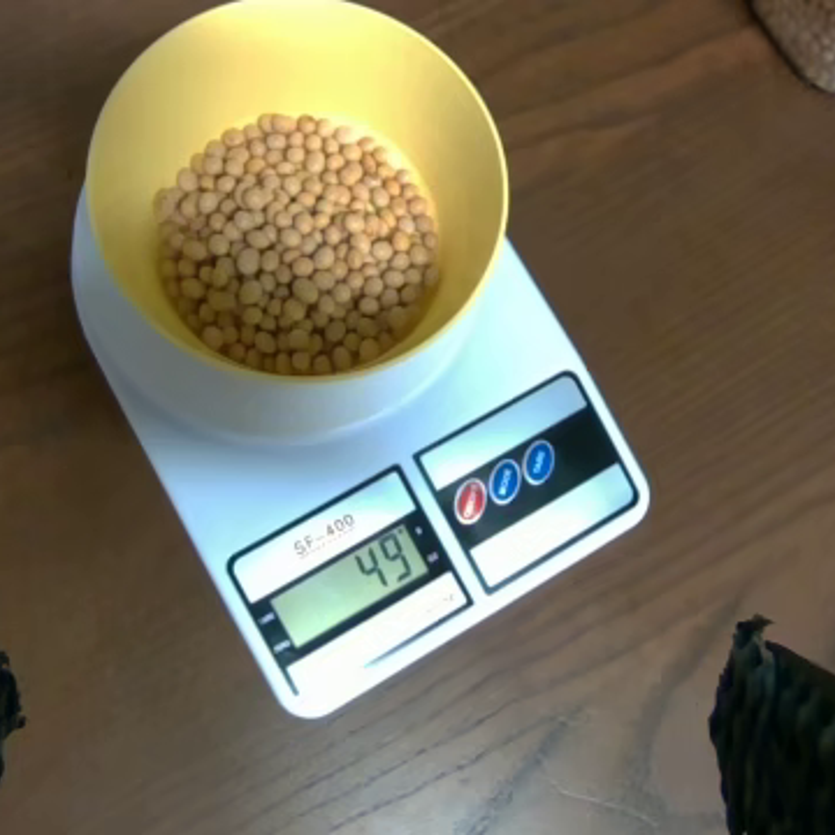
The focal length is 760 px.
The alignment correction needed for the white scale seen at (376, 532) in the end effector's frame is 3 mm right and 75 mm down.
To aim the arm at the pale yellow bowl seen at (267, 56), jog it 31 mm left and 71 mm up.
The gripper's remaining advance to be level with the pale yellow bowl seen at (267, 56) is 187 mm.
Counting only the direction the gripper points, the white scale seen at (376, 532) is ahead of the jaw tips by 142 mm.
